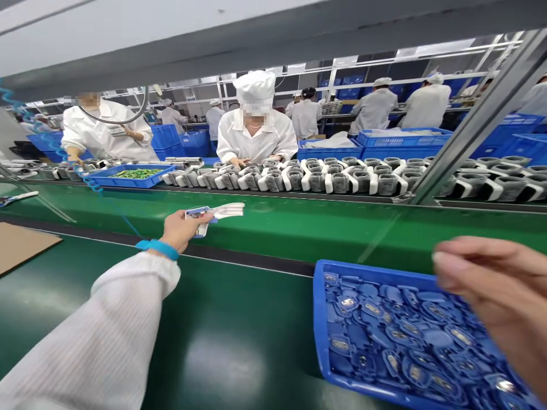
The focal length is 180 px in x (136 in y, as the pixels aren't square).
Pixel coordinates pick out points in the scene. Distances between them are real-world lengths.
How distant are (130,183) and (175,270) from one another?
0.712 m

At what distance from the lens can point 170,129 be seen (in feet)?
6.862

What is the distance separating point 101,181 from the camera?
28.51 inches

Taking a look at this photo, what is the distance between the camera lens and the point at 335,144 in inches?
71.41

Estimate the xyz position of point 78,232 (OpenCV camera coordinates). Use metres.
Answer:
(-0.660, 0.126, 0.498)

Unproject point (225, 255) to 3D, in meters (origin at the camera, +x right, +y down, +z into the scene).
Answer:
(-0.143, 0.197, 0.507)

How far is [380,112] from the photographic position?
279.0cm

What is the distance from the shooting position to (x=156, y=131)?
1842 millimetres

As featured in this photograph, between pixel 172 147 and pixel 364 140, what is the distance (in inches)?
85.17

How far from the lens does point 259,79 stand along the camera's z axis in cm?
68.1

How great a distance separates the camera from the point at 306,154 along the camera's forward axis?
1766mm

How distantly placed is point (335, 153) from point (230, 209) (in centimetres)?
158.1

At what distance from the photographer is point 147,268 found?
221 mm

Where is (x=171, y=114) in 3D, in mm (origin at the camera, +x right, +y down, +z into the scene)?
(-1936, -2279, 3026)

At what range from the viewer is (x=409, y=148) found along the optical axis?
1740 mm
